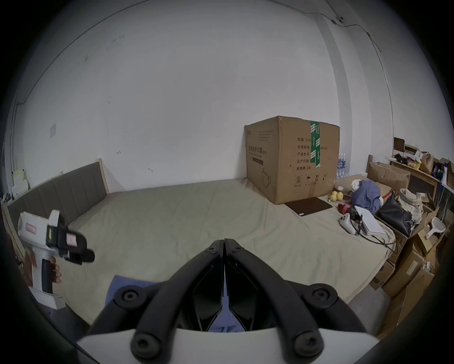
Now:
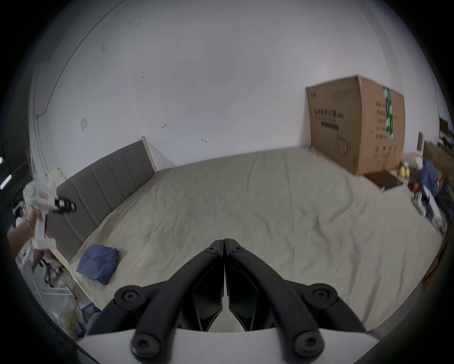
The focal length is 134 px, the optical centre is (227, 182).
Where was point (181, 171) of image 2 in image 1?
[128, 196]
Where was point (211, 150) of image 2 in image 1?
[156, 179]
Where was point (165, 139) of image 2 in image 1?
[118, 165]
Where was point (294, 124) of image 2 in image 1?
[230, 158]
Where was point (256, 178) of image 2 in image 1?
[183, 207]
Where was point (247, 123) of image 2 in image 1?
[188, 157]
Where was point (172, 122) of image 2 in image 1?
[125, 149]
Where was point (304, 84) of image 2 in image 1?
[243, 122]
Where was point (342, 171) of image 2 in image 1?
[262, 201]
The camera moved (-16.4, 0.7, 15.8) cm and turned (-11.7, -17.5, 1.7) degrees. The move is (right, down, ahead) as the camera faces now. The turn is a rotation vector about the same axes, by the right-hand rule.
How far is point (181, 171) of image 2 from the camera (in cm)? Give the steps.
Same point in image 1: (128, 196)
Lens distortion: too large to triangulate
Depth by eye ≈ 103.9 cm
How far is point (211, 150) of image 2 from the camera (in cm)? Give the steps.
Same point in image 1: (156, 179)
Lens distortion: too large to triangulate
Depth by eye ≈ 113.7 cm
